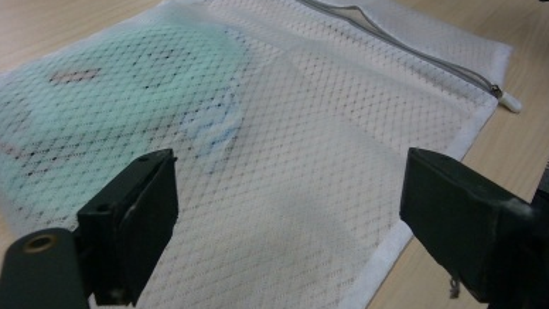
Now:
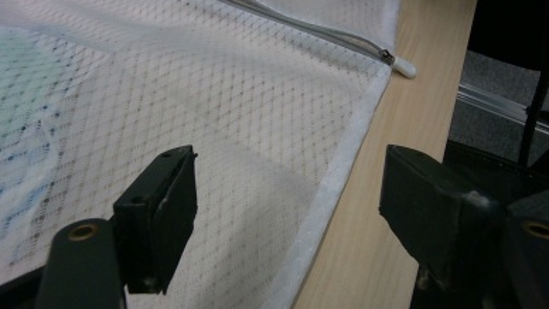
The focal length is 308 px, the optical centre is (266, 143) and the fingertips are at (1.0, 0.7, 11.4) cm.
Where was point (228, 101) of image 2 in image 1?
[362, 100]
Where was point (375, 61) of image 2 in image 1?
[485, 93]
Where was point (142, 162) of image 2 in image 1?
[295, 128]
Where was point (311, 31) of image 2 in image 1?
[430, 61]
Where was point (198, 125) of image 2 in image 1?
[337, 112]
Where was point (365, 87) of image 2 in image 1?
[472, 112]
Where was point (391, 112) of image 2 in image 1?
[494, 135]
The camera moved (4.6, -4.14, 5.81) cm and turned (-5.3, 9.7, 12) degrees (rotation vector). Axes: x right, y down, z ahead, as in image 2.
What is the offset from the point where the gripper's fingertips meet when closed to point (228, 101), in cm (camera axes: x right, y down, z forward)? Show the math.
Same point in image 1: (362, 100)
Lens distortion: small
With the camera's turn undone = (362, 100) rotated by (5.3, -9.7, -12) degrees = (295, 59)
Shift in x = 295 - 228 = 67 px
Pixels from centre = 295 - 266 = 29 px
Depth = (focal length * move right - pixels from centre * move ahead) / shift = (308 * 4.6 - 29 * 5.81) / 67 = (1416.8 - 168.49) / 67 = 1248.31 / 67 = 18.6 cm
Right of the camera = (x - centre x) * depth / focal length = (228 - 266) * 18.6 / 308 = -2.3 cm
Down from the camera = (y - centre y) * depth / focal length = (101 - 143) * 18.6 / 308 = -2.5 cm
From the fingertips = (right, down, depth) - fingertips = (-2.3, -2.5, 18.6) - (1.0, 0.7, 11.4) = (-3.3, -3.2, 7.2) cm
Between the fingers? no
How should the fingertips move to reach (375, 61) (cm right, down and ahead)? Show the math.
Same point in image 1: (485, 93)
Lens distortion: small
With the camera's turn undone = (485, 93) rotated by (5.3, -9.7, -12) degrees = (402, 33)
Shift in y = 33 - 61 = -28 px
Pixels from centre = 33 - 143 = -110 px
Depth = (focal length * move down - pixels from centre * move ahead) / shift = (308 * (-4.14) - (-110) * 5.81) / (-28) = (-1275.12 - (-639.1)) / (-28) = -636.02 / (-28) = 22.7 cm
Right of the camera = (x - centre x) * depth / focal length = (375 - 266) * 22.7 / 308 = 8.0 cm
Down from the camera = (y - centre y) * depth / focal length = (61 - 143) * 22.7 / 308 = -6.0 cm
From the fingertips = (right, down, depth) - fingertips = (8.0, -6.0, 22.7) - (1.0, 0.7, 11.4) = (7.0, -6.7, 11.3) cm
Between the fingers? no
